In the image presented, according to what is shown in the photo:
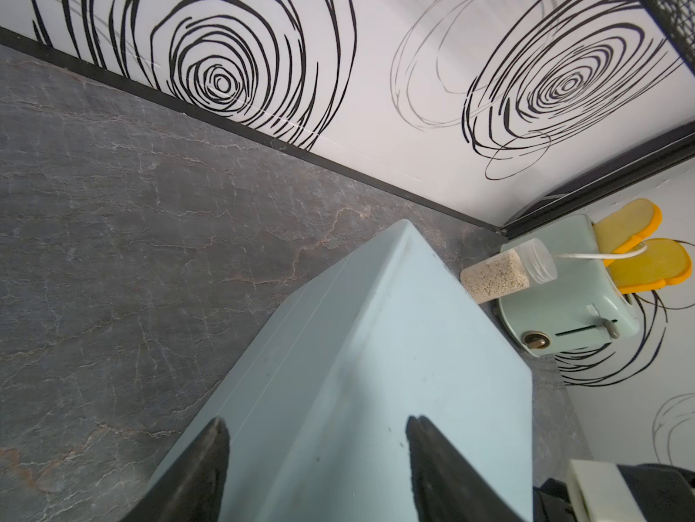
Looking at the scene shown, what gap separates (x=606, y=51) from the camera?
1.456 ft

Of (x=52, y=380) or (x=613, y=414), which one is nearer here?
(x=52, y=380)

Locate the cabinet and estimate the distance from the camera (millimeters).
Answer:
[401, 344], 132 millimeters

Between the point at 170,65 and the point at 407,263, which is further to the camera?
the point at 170,65

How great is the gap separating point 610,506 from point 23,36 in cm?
53.9

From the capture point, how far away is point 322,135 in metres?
0.434

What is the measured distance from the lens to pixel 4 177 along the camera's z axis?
0.603ft

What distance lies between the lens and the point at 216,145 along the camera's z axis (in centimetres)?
31.2

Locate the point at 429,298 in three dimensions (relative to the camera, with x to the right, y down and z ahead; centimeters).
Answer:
(4.2, 1.8, 15.9)

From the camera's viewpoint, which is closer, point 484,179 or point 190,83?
point 190,83

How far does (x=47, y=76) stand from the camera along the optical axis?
0.225 meters

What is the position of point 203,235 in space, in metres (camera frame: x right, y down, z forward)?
(-0.137, -0.022, 0.265)

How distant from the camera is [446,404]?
5.38 inches

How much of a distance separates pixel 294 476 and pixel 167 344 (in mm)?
180

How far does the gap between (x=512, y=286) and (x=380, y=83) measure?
13.77 inches

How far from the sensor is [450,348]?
0.155 m

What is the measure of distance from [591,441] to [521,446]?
700 millimetres

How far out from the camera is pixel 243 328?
25.7 cm
